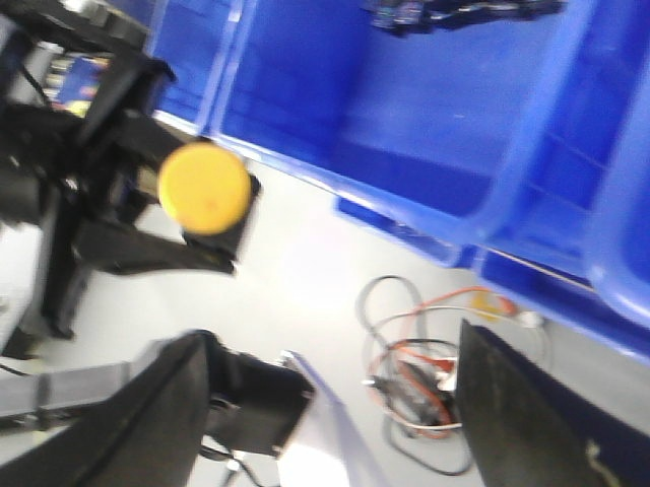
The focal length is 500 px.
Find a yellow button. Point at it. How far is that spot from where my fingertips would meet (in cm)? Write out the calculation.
Where the fingertips would meet: at (335, 368), depth ≈ 11.7 cm
Yellow button: at (204, 180), depth ≈ 21.0 cm
Ahead = object depth - fingertip depth = 21.0 - 11.7 = 9.3 cm
Right of the fingertips ≈ -5.2 cm
Down from the fingertips ≈ -5.4 cm
Distance = sqrt(ahead^2 + right^2 + down^2) = sqrt(9.3^2 + (-5.2)^2 + (-5.4)^2) = 11.9 cm
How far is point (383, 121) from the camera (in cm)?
59.8
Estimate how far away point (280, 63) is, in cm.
59.8
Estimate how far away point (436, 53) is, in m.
0.55
